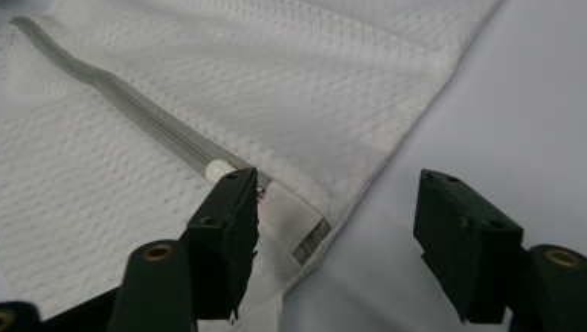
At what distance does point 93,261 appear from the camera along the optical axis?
0.124 meters

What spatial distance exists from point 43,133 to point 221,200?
0.158 metres

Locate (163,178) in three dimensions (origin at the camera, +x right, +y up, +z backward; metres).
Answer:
(-0.054, -0.005, -0.140)

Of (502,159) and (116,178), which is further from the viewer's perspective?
(116,178)

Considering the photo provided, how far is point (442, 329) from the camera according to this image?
96mm

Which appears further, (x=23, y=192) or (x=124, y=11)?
(x=124, y=11)

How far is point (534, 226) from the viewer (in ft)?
0.346

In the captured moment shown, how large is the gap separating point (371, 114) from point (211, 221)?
0.096 m

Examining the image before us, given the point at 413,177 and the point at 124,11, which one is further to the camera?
the point at 124,11

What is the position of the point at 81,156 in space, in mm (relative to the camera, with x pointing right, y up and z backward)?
(-105, 5, -168)

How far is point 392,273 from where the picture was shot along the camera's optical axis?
10.8 centimetres

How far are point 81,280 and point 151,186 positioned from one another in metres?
0.042

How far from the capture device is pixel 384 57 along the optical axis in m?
0.162

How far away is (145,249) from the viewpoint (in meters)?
0.067

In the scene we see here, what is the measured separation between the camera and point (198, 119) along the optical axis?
157mm

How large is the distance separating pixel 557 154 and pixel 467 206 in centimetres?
7.5

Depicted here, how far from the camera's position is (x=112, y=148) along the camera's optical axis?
16.5 cm
